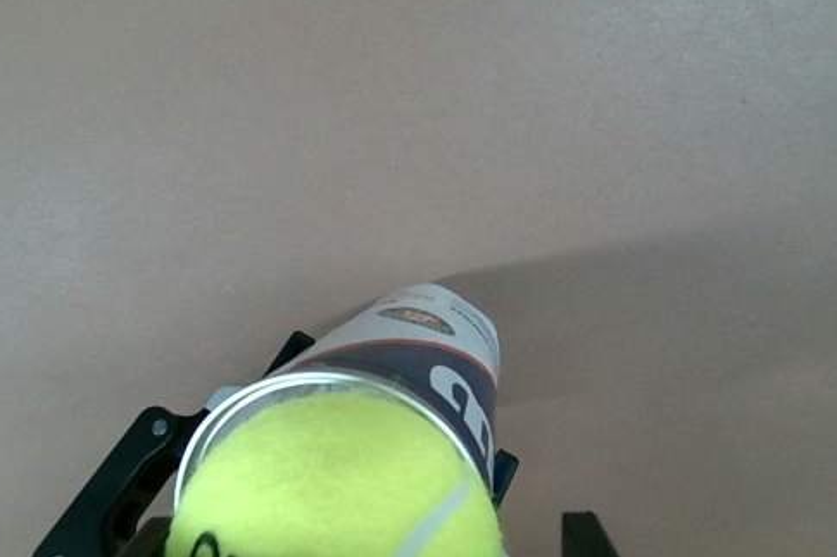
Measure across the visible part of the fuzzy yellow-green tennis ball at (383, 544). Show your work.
True span ~ 6.6 cm
Endpoints: (168, 544), (501, 544)
Apparent span = 501 - 168 = 333 px
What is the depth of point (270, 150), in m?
0.344
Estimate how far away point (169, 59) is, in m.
0.343
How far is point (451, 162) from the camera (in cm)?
33.4
